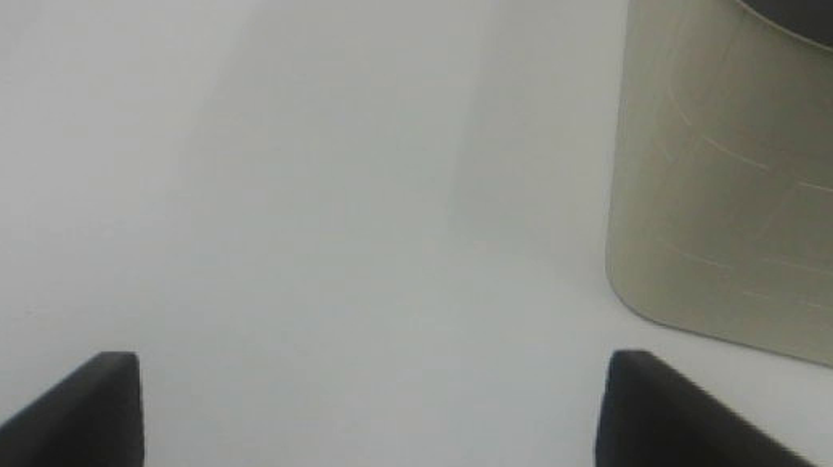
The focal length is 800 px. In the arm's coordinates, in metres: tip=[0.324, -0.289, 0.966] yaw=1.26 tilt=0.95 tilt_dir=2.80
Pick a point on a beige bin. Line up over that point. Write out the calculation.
Beige bin: pixel (748, 180)
Spot straight below the gripper: below the image
Error right in the image ≈ 0.162 m
Error up in the image ≈ 0.144 m
Image right, in the arm's axes = (cos(yaw), sin(yaw)) = (cos(1.26), sin(1.26)) = (0.306, 0.952)
Image up, in the arm's axes = (-sin(yaw), cos(yaw)) = (-0.952, 0.306)
Move = error right * image right + error up * image up = 0.162 * (0.306, 0.952) + 0.144 * (-0.952, 0.306) = (-0.088, 0.198) m
New position = tip + move = (0.324, -0.289) + (-0.088, 0.198) = (0.236, -0.091) m
Distance to move = sqrt((-0.088)^2 + 0.198^2) = 0.217 m
Lined up before moving (within 0.02 m)? 0.217 >= 0.02, so no
